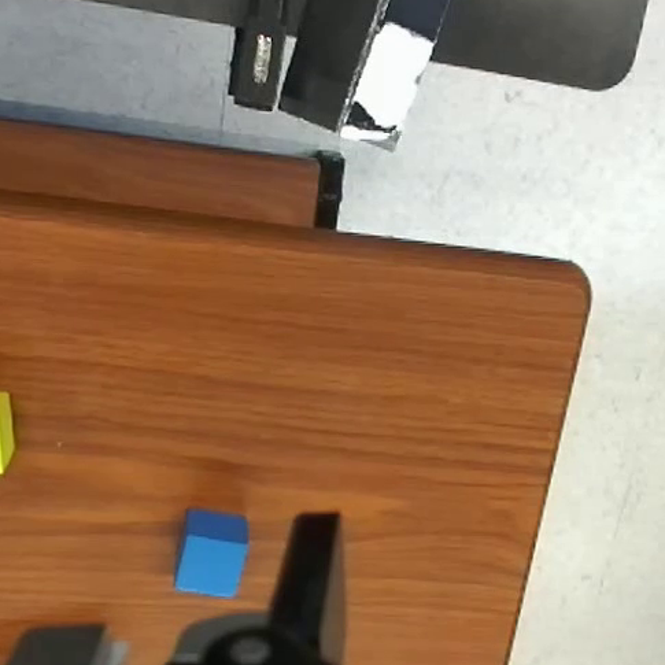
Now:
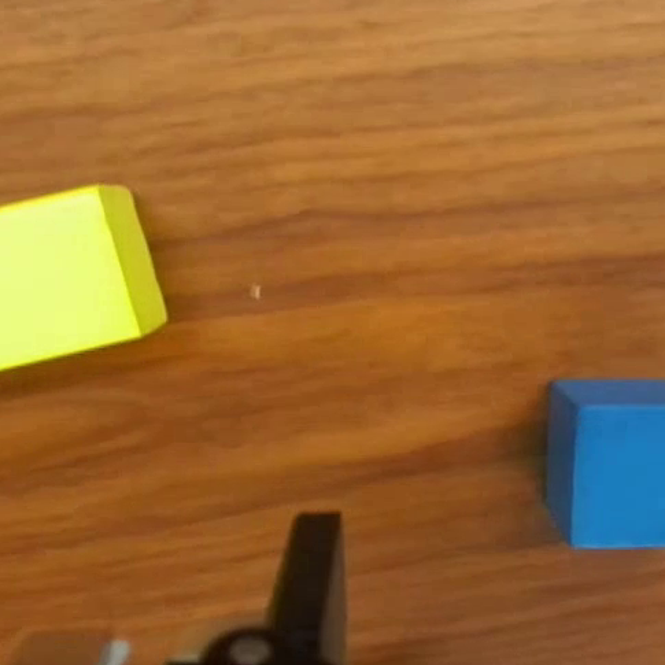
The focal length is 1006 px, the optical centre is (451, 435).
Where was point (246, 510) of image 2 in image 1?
[32, 534]
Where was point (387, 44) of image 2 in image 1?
[142, 358]
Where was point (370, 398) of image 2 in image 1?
[103, 497]
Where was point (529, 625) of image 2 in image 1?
[159, 607]
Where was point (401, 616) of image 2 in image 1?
[97, 592]
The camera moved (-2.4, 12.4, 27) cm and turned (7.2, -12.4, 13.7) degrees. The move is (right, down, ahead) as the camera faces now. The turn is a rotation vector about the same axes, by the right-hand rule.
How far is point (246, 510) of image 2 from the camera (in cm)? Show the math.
Same point in image 1: (32, 534)
Lens distortion: small
Without the rotation = (32, 534) rotated by (-7.2, 12.4, -13.7) degrees = (309, 722)
Disparity in y = 722 - 510 = 212 px
Pixels from centre = 722 - 435 = 287 px
Depth = (focal length * move down - pixels from centre * move ahead) / disparity = (1006 * 12.4 - 287 * 27) / 212 = (12474.4 - 7749) / 212 = 4725.4 / 212 = 22.3 cm
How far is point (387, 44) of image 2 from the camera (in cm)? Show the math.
Same point in image 1: (142, 358)
Lens distortion: small
Without the rotation = (142, 358) rotated by (-7.2, 12.4, -13.7) degrees = (372, 532)
Disparity in y = 532 - 44 = 488 px
Pixels from centre = 532 - 435 = 97 px
Depth = (focal length * move down - pixels from centre * move ahead) / disparity = (1006 * 12.4 - 97 * 27) / 488 = (12474.4 - 2619) / 488 = 9855.4 / 488 = 20.2 cm
